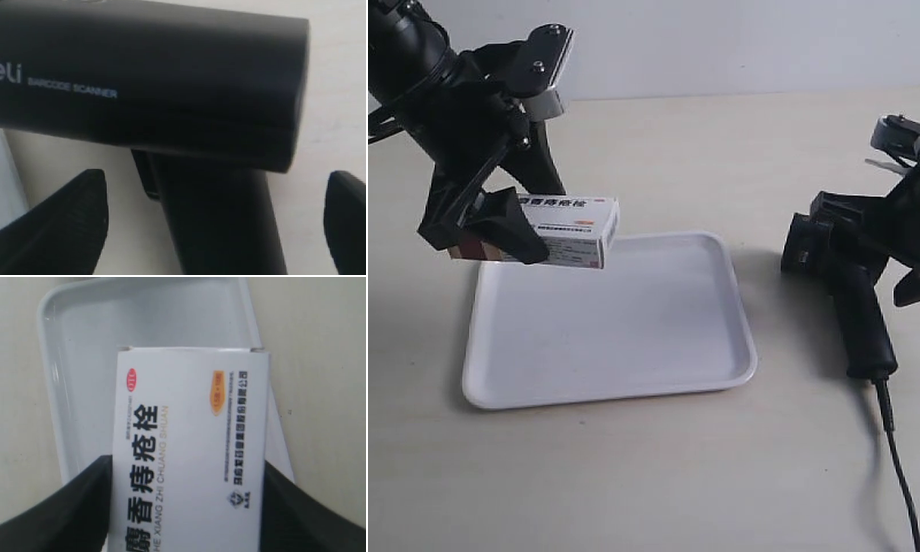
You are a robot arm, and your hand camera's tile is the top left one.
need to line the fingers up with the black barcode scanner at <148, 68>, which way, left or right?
Left.
